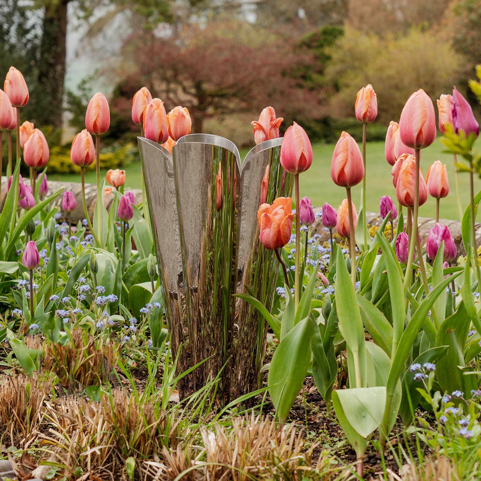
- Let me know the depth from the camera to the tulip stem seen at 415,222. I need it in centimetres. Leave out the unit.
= 82.9
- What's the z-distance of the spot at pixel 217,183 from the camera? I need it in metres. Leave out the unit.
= 0.914
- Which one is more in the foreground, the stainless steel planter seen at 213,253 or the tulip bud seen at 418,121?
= tulip bud
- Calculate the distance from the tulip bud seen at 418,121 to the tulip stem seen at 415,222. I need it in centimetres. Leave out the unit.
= 10.8
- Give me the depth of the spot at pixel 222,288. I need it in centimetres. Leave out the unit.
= 94.3
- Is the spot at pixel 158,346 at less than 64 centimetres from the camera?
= No
